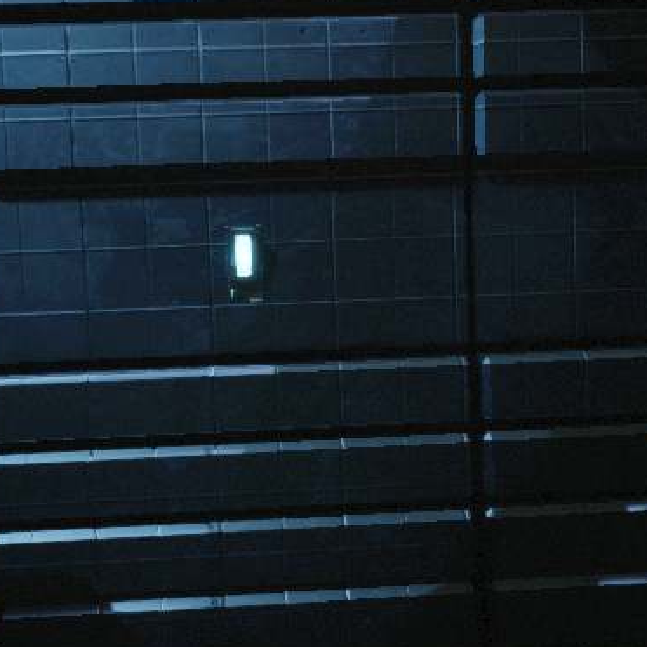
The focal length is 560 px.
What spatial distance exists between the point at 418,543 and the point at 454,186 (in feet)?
14.4

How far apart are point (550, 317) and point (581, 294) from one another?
48cm

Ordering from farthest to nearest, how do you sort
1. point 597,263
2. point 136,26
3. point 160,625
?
point 597,263 → point 160,625 → point 136,26

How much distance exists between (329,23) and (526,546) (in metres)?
6.73

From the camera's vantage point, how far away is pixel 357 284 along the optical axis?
688 centimetres

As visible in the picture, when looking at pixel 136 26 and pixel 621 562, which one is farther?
pixel 621 562

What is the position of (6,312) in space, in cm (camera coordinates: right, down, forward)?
(-384, -14, 646)

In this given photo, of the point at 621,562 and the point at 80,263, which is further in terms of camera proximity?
the point at 621,562

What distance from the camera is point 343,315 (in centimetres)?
690

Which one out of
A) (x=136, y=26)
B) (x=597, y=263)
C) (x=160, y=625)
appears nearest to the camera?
(x=136, y=26)

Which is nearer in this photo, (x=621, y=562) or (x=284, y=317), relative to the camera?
(x=284, y=317)

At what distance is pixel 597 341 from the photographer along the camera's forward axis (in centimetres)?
749

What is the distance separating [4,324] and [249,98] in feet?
13.1

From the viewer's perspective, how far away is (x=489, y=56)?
6644 mm

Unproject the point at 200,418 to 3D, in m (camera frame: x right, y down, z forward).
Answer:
(-1.48, 1.13, 6.58)

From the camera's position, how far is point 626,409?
23.4 ft

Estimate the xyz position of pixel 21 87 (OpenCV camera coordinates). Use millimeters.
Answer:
(-3479, -2716, 6093)

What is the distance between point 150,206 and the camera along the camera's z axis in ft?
21.5

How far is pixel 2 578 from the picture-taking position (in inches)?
255

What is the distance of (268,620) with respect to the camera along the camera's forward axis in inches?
270

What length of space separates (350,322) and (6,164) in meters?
4.46

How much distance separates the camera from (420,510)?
23.2 ft

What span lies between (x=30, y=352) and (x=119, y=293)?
129 cm
